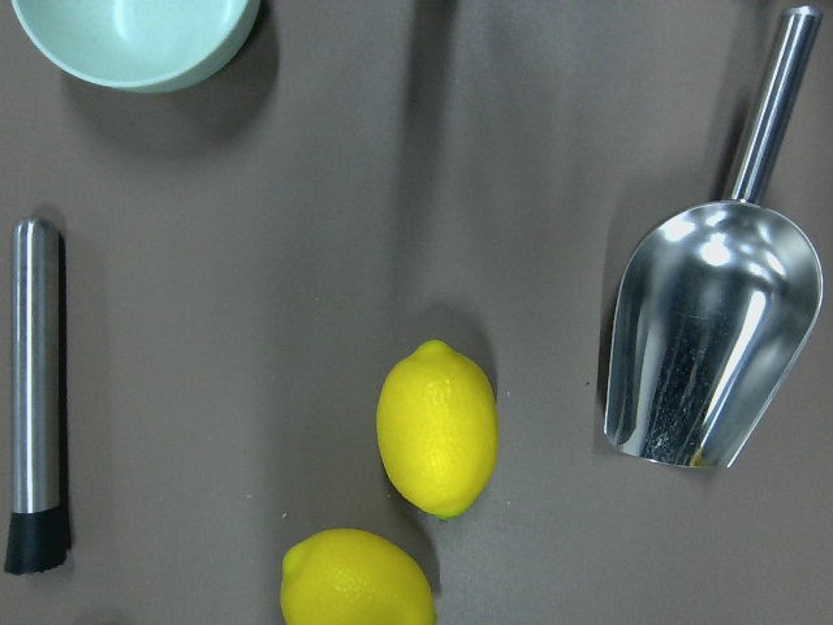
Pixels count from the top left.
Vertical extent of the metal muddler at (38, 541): 30 mm
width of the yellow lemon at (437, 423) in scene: 62 mm
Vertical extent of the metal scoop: 55 mm
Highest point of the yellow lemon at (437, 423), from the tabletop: 60 mm
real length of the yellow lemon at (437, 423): 89 mm
